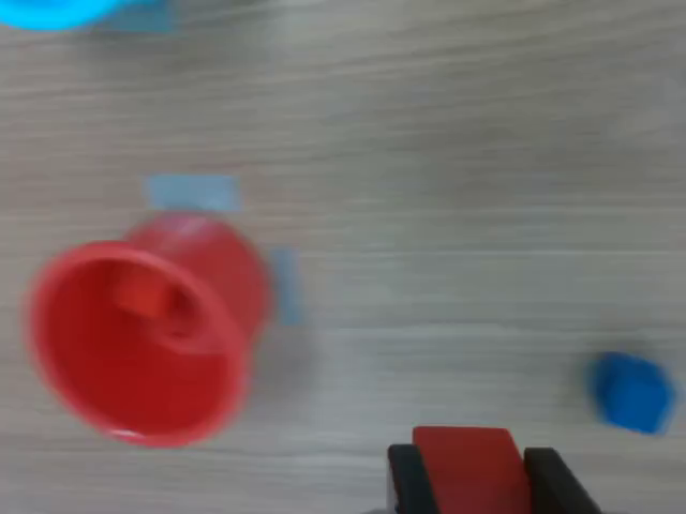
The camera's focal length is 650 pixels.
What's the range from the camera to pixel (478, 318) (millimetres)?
~321 mm
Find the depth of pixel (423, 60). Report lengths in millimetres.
~279 mm
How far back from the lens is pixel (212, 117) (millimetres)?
~305 mm
